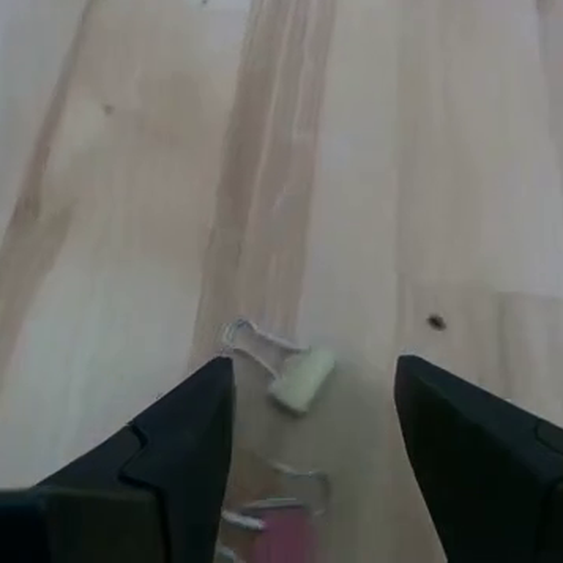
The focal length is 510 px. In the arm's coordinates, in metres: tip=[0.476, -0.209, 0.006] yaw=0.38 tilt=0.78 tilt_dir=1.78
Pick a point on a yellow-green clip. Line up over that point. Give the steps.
Yellow-green clip: pixel (298, 377)
Going straight down, the gripper lands at: (299, 384)
Offset right in the image ≈ 0.000 m
Offset up in the image ≈ 0.002 m
Image right, in the arm's axes = (cos(yaw), sin(yaw)) = (cos(0.38), sin(0.38)) = (0.929, 0.371)
Image up, in the arm's axes = (-sin(yaw), cos(yaw)) = (-0.371, 0.929)
Move = offset right * image right + offset up * image up = 0.000 * (0.929, 0.371) + 0.002 * (-0.371, 0.929) = (-0.001, 0.002) m
Target = tip + move = (0.476, -0.209) + (-0.001, 0.002) = (0.475, -0.207) m
Distance to move = sqrt((-0.001)^2 + 0.002^2) = 0.002 m
Lined up before moving (within 0.02 m)? 0.002 < 0.02, so yes
